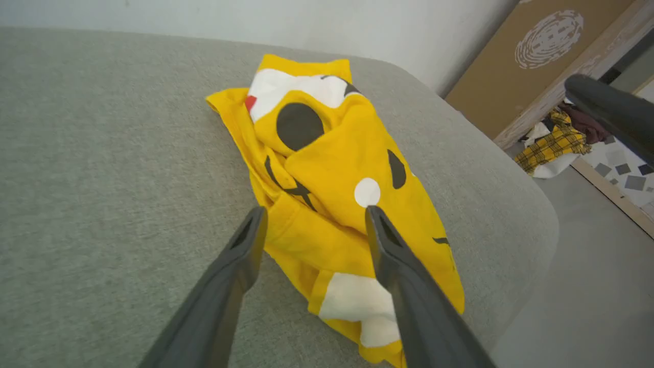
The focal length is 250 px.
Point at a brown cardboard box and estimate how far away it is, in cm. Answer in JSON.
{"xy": [548, 31], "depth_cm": 72.5}
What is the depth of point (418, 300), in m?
0.06
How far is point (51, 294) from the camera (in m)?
0.11
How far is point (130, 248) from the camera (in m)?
0.13
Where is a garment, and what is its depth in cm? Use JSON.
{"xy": [328, 165], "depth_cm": 14.8}
